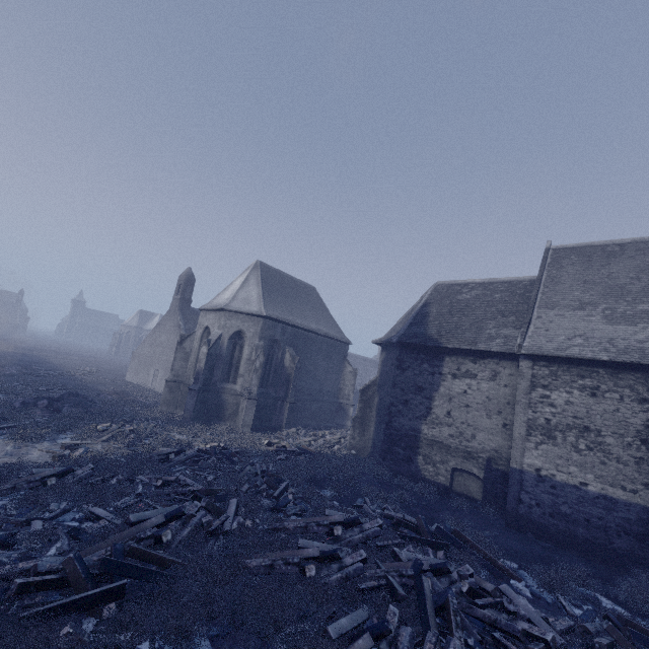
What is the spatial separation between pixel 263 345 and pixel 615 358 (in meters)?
17.6

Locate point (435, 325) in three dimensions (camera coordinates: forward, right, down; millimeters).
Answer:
(17781, 6085, 28)

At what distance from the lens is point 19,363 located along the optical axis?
112 ft

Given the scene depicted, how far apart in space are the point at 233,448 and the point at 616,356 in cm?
1600

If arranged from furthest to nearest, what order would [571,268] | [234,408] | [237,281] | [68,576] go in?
1. [237,281]
2. [234,408]
3. [571,268]
4. [68,576]

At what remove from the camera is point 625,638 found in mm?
6453

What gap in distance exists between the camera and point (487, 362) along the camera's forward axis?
49.9ft

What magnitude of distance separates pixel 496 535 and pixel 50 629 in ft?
42.2

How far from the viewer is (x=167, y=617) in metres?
5.32

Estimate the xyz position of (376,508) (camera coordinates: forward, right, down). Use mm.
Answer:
(11539, 1857, 6545)

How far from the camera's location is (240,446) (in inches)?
626

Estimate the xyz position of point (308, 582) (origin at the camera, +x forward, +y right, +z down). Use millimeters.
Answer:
(6719, -325, 5344)

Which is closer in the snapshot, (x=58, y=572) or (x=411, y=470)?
(x=58, y=572)

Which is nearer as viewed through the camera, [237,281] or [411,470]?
[411,470]

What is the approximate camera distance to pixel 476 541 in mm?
10578

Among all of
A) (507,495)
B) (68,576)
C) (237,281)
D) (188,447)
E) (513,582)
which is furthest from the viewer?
(237,281)

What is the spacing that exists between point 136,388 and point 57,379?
252 inches

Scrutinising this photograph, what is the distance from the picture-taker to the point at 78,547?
676cm

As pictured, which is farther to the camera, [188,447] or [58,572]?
[188,447]

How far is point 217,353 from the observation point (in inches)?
832

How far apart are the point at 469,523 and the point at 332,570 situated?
654cm

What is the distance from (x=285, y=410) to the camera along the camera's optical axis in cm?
2212

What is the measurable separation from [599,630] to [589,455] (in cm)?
635
